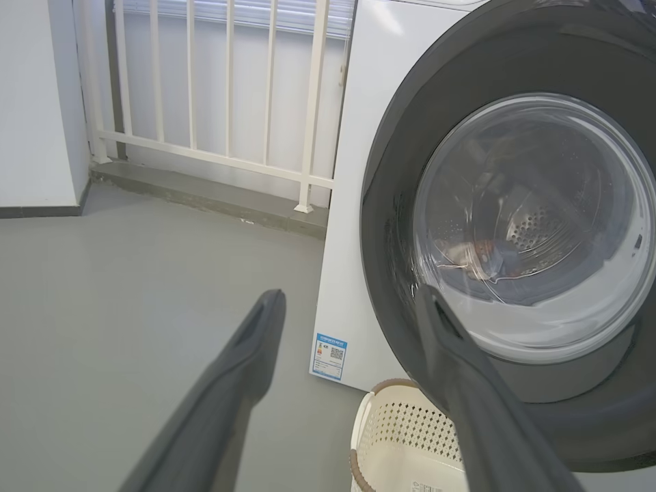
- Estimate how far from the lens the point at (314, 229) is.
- I'd estimate 130.3 cm.
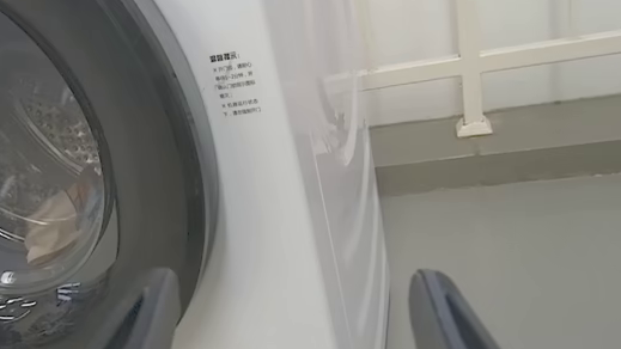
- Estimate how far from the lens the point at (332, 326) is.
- I'd estimate 47.5 cm.
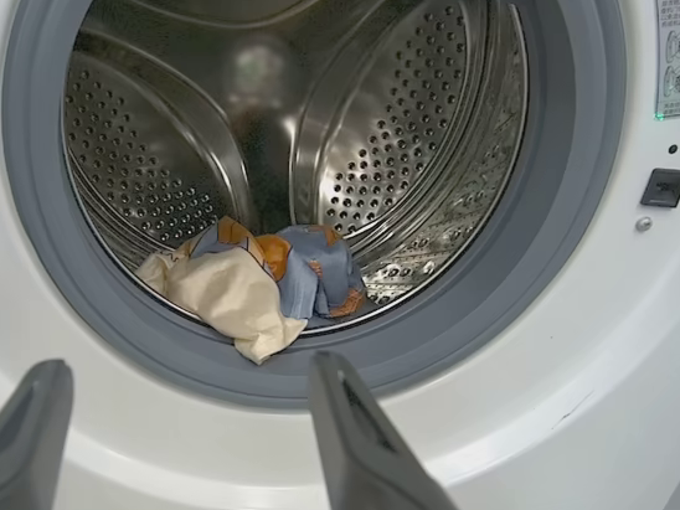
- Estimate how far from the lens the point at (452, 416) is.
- I'd estimate 41.3 cm.
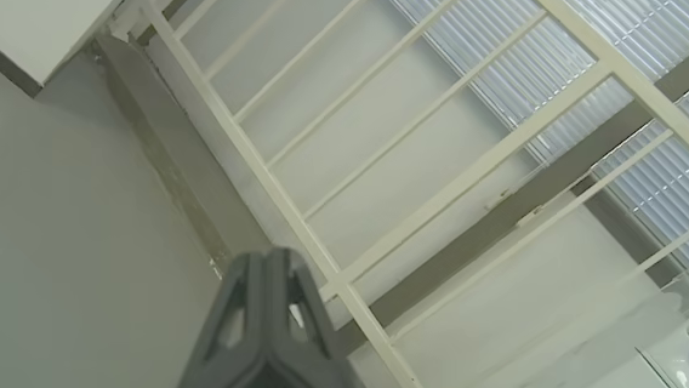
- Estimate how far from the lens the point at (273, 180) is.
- I'd estimate 135.8 cm.
